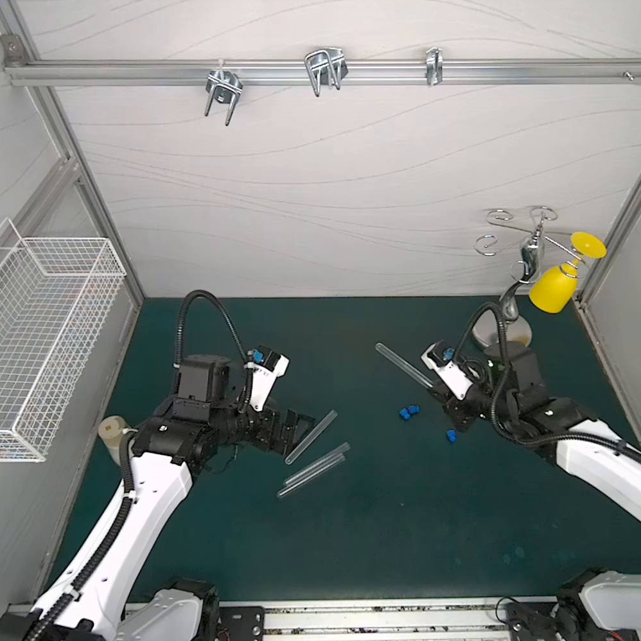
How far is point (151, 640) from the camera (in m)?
0.522
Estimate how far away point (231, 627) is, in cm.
74.8
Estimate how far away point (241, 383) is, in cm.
65.8
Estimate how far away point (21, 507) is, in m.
0.800
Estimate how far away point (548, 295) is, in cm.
103.4
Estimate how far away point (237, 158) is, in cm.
96.6
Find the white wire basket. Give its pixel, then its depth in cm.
(12, 343), 72.7 cm
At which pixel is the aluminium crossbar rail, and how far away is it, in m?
(612, 70), 0.830 m
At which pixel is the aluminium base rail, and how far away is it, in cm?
(296, 633), 76.0 cm
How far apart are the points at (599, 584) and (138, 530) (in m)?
0.592
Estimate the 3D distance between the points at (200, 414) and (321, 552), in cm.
39.6
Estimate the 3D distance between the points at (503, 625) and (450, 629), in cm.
8.4
